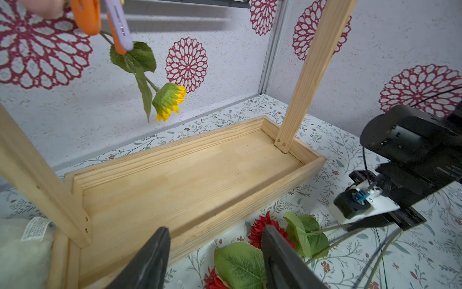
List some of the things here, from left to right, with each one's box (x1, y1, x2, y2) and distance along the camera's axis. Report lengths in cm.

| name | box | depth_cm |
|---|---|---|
| wooden shelf rack | [0, 0, 356, 289] | 38.3 |
| yellow sunflower | [152, 83, 186, 122] | 30.8 |

